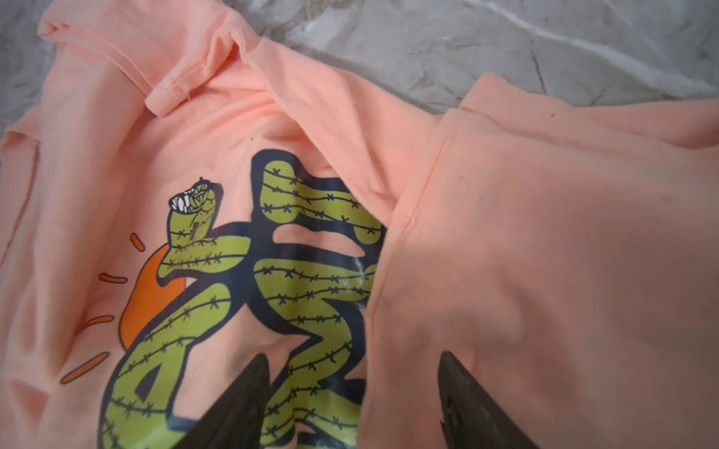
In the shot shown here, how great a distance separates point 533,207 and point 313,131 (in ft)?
0.342

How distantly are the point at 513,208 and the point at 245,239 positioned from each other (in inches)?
4.61

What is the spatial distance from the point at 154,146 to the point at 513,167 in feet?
0.650

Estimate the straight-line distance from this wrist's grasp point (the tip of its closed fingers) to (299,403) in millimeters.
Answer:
30

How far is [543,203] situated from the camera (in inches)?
4.34

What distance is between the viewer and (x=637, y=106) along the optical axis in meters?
0.123

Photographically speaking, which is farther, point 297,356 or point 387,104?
point 387,104

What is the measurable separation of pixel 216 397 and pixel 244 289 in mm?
34

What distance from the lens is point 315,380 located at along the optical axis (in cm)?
10.5

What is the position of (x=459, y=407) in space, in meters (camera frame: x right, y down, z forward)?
(0.032, 0.052, 0.076)

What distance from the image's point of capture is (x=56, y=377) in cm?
11.4

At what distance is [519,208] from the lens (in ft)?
0.362

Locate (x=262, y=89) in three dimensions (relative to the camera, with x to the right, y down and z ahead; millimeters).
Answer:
(-53, -73, 147)

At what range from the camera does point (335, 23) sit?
0.164m

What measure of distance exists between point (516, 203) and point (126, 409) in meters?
0.177

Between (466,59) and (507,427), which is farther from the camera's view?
(466,59)

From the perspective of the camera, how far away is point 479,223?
0.361 feet

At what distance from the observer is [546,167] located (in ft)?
0.367

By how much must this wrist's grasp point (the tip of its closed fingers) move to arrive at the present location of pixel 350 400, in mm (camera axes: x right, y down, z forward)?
(0, 18, 9)

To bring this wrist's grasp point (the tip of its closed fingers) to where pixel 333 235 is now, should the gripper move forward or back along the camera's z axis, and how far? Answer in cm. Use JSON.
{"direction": "forward", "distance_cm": 2.8}

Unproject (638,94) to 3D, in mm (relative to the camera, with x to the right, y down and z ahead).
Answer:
(142, -60, 126)

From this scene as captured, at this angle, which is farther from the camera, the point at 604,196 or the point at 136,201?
the point at 136,201

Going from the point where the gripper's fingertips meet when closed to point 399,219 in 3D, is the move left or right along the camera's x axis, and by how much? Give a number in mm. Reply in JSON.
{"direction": "right", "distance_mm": 21}

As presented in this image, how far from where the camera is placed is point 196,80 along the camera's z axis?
0.489ft

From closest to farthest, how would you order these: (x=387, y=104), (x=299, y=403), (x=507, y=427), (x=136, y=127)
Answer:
(x=507, y=427) < (x=299, y=403) < (x=387, y=104) < (x=136, y=127)

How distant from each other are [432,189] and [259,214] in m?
0.077

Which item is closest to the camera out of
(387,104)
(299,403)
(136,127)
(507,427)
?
(507,427)
